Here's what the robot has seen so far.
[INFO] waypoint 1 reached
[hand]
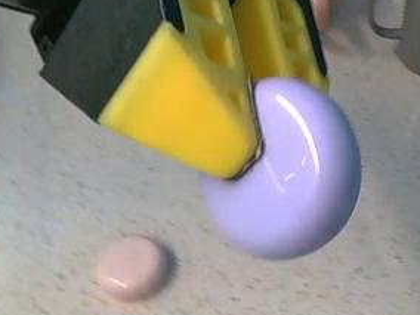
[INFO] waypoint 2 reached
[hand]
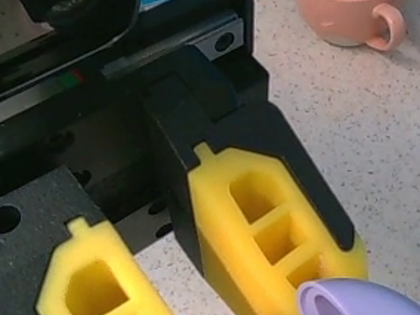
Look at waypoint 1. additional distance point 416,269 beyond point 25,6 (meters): 0.221
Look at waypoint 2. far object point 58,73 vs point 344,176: point 344,176
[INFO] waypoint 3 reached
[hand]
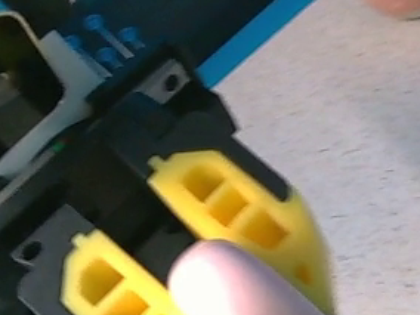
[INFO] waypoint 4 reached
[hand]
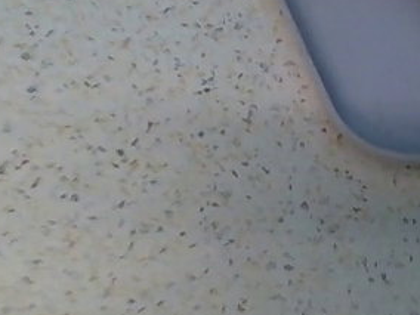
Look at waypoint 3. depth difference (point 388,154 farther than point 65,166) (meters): 0.332
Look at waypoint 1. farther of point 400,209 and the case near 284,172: point 400,209
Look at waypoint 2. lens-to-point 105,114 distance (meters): 0.133
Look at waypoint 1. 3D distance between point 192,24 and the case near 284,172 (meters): 0.043
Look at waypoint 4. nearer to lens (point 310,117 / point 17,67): point 310,117
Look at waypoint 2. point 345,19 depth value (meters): 0.538
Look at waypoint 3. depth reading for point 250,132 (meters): 0.639
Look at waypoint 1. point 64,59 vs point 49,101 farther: point 49,101
